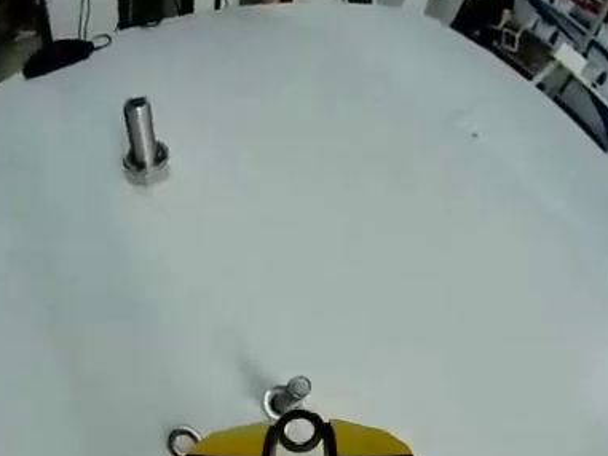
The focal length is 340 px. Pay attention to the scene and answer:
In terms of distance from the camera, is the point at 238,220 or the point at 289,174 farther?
the point at 289,174

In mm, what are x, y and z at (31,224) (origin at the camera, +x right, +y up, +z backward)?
(-204, 11, -194)

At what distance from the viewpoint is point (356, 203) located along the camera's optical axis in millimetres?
263

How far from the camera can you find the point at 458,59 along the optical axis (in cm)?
60.1

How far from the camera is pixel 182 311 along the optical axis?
18.3 centimetres

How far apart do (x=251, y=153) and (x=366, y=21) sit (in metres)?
0.534

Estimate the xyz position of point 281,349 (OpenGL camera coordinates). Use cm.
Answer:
(-1.2, -6.8, -18.1)

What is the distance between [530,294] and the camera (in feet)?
0.818

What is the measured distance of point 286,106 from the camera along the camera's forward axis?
1.081 feet

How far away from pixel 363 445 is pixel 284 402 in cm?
9.6

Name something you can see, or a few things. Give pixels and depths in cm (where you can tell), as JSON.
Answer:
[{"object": "short upright threaded steel stud", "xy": [297, 394]}, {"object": "larger grey bolt", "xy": [142, 139], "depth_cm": 20.8}, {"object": "small flat silver metal washer", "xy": [299, 431]}]

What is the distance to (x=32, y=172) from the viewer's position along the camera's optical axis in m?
0.223

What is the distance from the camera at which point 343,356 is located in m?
0.186

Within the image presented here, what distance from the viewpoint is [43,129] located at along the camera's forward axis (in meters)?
0.259

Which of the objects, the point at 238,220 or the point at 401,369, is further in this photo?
the point at 238,220

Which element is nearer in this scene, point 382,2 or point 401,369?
point 401,369

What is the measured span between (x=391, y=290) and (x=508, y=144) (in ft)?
1.118

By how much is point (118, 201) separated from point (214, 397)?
15.5 cm
